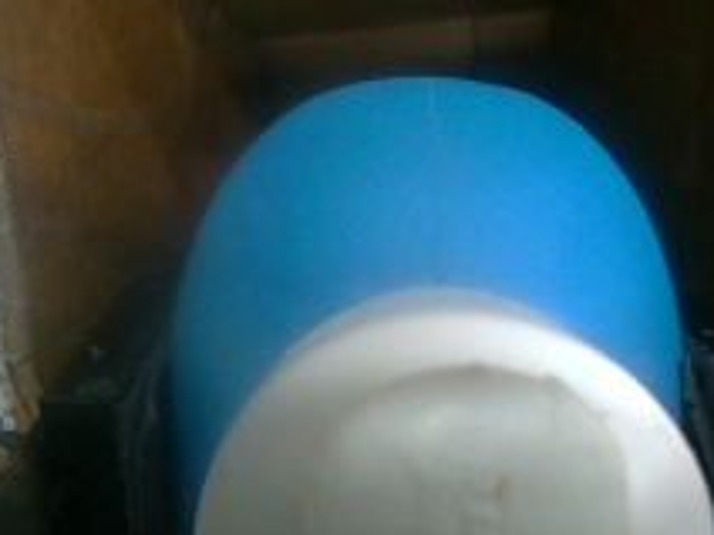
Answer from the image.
distance from the white cap at pixel column 456, row 509 to pixel column 82, row 277 is roughly 5 centimetres
Straight-line distance, pixel column 250, row 58 to the box at pixel column 69, row 169: 12 centimetres.
For pixel column 250, row 58 versus the box at pixel column 69, row 169, closer to the camera is the box at pixel column 69, row 169.
In this photo, of pixel column 624, row 58 and the white cap at pixel column 456, row 509, the one closer to the camera is the white cap at pixel column 456, row 509.
Ranking pixel column 25, row 35 and pixel column 159, row 55 by depth, the farther comes out as pixel column 159, row 55.
Relative to the camera, pixel column 15, row 405 sits at a depth of 7 centimetres.
The actual distance between pixel column 25, row 35 and pixel column 547, row 28 is close to 17 centimetres.
